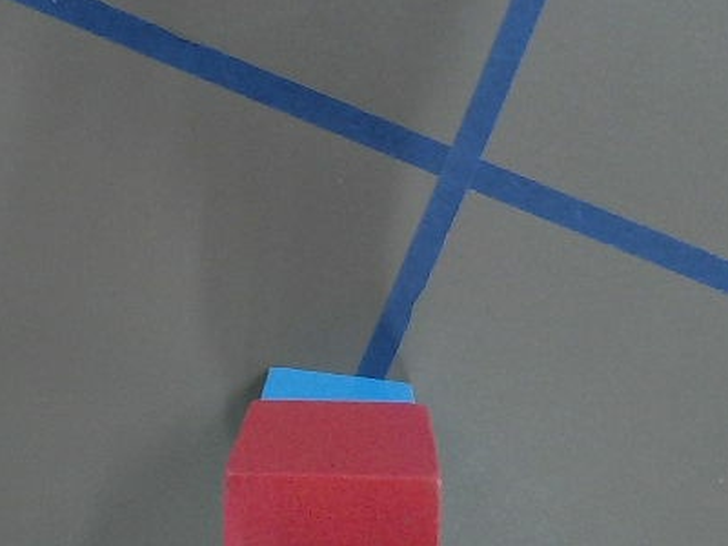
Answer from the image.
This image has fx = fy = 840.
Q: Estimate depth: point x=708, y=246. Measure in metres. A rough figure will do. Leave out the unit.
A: 0.28
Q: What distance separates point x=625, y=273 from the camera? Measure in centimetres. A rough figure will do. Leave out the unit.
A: 28
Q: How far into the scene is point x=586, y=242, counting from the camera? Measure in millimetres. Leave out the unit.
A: 276
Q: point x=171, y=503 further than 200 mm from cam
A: yes
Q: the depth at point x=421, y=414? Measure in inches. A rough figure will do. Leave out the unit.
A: 9
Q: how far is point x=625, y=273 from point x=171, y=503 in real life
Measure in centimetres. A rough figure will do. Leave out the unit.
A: 17
